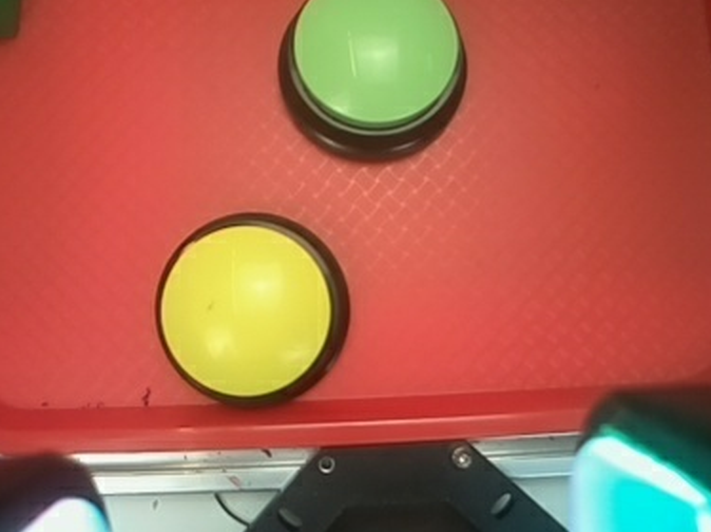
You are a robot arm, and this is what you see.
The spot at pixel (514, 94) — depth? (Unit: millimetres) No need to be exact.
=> From where the picture was taken, the spot at pixel (514, 94) is about 309mm away.
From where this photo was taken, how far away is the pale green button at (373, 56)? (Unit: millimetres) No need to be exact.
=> The depth at the pale green button at (373, 56) is 280mm.
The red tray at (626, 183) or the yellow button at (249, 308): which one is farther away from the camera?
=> Of the pair the red tray at (626, 183) and the yellow button at (249, 308), the one farther out is the red tray.
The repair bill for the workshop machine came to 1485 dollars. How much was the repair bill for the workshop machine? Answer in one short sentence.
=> The repair bill was 1485 dollars.
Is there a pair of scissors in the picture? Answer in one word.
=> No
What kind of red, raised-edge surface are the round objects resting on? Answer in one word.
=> Tray
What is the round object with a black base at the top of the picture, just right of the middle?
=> a green button
